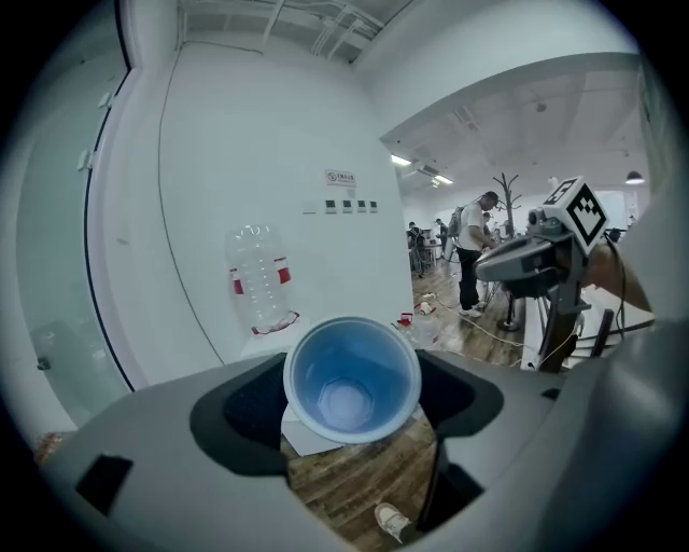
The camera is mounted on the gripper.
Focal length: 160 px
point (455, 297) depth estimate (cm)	262
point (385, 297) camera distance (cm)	133
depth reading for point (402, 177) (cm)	377
